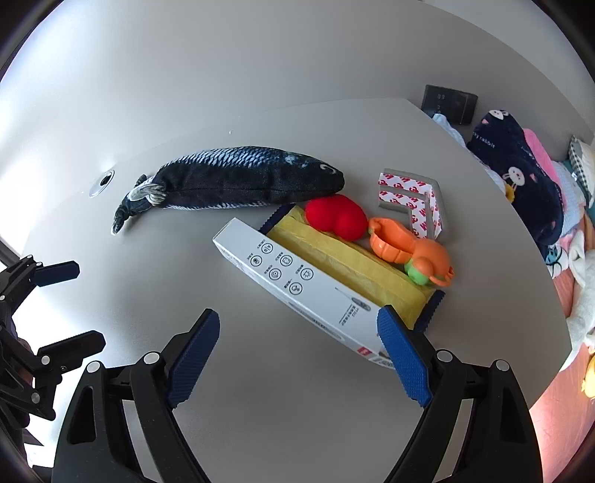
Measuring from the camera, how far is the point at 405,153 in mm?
241

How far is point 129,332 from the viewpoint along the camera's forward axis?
0.513 ft

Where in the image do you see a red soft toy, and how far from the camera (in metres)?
(337, 216), 0.164 metres

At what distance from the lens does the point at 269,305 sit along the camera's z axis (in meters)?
0.16

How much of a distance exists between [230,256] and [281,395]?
0.347 ft

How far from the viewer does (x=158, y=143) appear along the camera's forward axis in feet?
1.01

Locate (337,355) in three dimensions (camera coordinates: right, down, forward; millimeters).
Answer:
(27, 72, 142)

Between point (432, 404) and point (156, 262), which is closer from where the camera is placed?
point (432, 404)

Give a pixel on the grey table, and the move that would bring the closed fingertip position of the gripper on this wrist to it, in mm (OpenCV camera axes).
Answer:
[283,409], offset (-11, 70, -4)

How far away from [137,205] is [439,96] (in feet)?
1.80

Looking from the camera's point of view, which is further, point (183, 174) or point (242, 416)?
point (183, 174)

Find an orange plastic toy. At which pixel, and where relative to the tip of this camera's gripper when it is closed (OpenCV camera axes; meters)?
[413,253], offset (0.080, -0.034, 0.016)

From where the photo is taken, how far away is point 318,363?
0.14 meters

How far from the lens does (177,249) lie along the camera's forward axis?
0.643 ft

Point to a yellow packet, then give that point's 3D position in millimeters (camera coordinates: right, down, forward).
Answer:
[346, 260], at (34, 8, 155)

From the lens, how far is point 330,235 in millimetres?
171

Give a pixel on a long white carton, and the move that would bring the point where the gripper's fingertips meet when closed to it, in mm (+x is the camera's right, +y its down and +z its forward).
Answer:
[298, 286], offset (-1, -13, 12)

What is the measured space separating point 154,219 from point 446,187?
12.99 inches

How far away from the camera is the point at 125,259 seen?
19.6 cm

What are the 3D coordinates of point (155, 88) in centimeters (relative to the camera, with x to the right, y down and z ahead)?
(-21.5, -24.4, 22.9)

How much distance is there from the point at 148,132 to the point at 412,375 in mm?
437

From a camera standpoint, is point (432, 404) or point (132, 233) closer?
point (432, 404)
